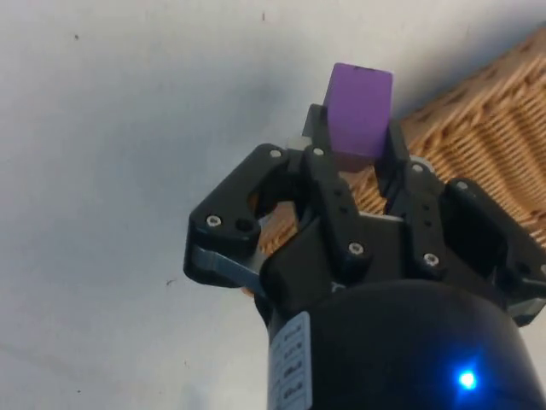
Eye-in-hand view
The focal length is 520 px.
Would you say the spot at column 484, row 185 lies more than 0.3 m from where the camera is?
Yes.
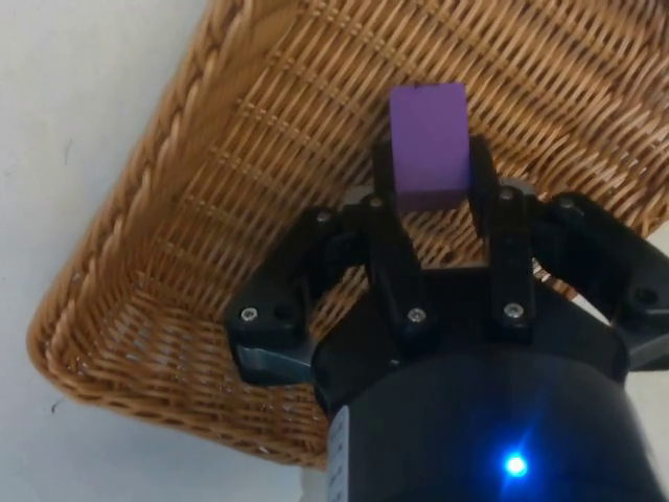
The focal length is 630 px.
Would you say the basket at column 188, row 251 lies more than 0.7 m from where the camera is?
No.
